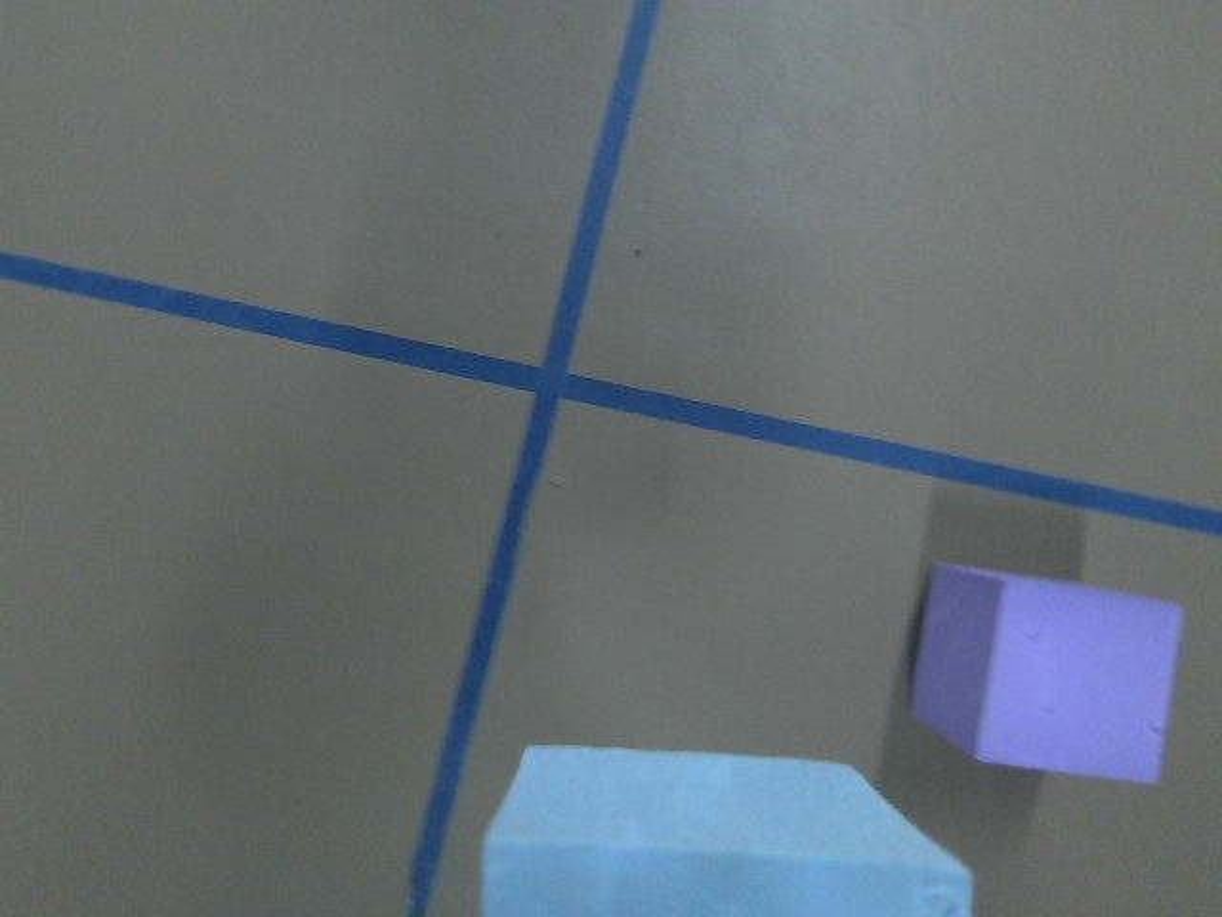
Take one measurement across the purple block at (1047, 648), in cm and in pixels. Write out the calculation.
Real size ≈ 6.1 cm
Edge pixels: (1030, 768), (1058, 581)
Size in the image = √((1058 - 1030)² + (768 - 581)²) = 189 px
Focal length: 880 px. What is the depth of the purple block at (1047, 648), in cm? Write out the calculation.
Distance from the camera = focal length × real size / size in the image = 880 × 6.1 / 189 = 28.4 cm
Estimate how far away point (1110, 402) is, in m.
0.349
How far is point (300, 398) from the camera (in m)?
0.338
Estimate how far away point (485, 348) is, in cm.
34.2
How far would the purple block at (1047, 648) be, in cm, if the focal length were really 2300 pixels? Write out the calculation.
Distance from the camera = focal length × real size / size in the image = 2300 × 6.1 / 189 = 74.2 cm
